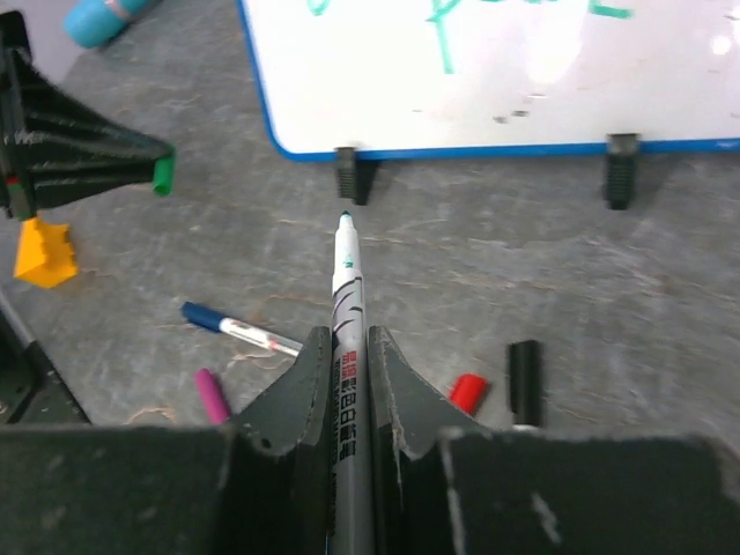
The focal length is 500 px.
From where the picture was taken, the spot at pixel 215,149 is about 41.4 cm away.
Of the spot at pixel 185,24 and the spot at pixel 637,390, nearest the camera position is the spot at pixel 637,390.
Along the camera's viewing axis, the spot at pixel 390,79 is 28.1 cm out.
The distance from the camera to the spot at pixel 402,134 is 29.3 cm.
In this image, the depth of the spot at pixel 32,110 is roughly 30.0 cm.
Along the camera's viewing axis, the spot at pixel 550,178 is 27.6 cm out.
